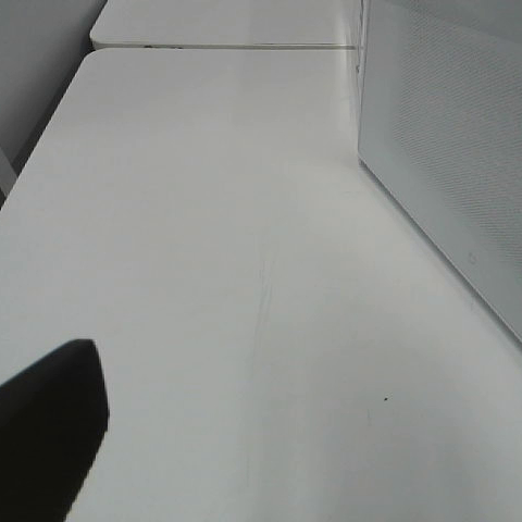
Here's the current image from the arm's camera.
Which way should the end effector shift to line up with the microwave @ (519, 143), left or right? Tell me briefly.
To center on the microwave @ (519, 143), the arm must translate right.

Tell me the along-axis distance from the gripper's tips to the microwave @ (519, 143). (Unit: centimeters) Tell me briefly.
The remaining forward travel before the fingers are even with the microwave @ (519, 143) is 22.4 cm.

